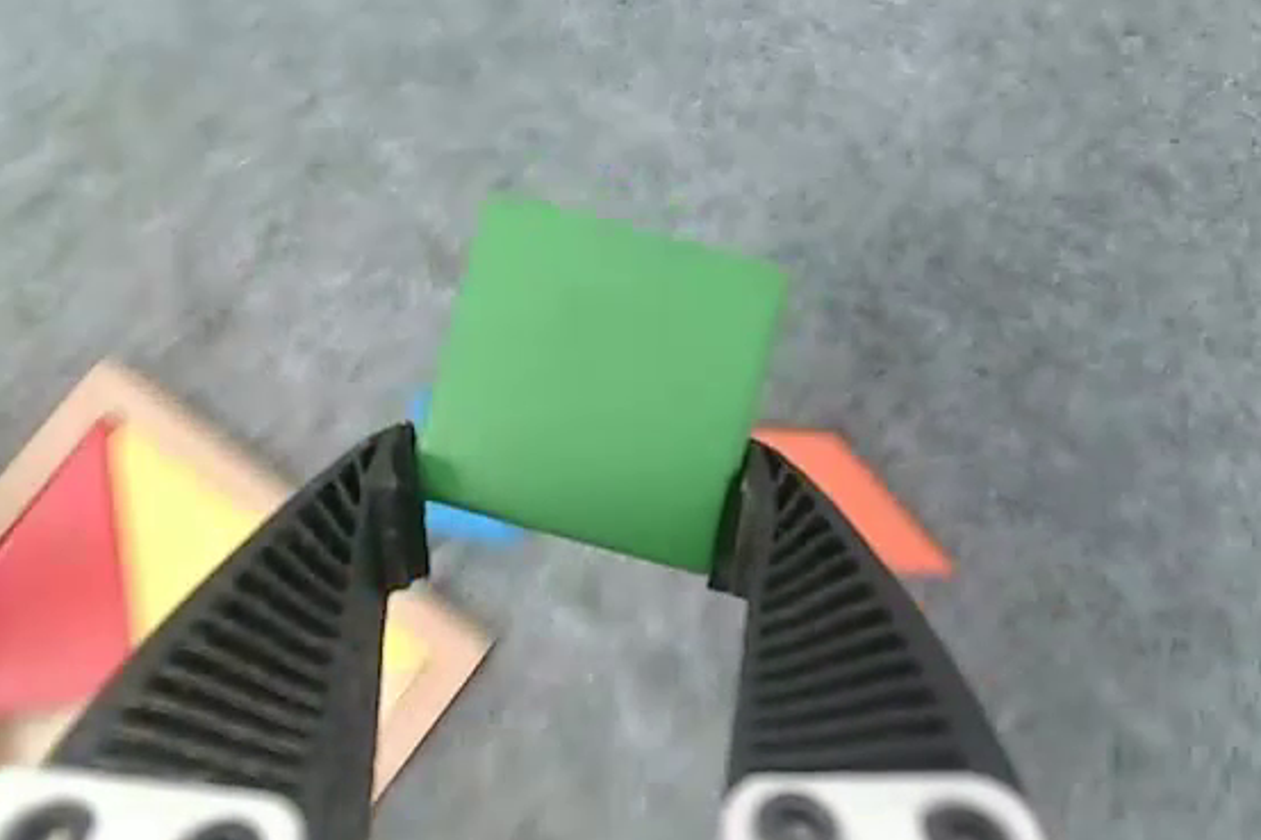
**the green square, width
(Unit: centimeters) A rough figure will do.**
~4cm

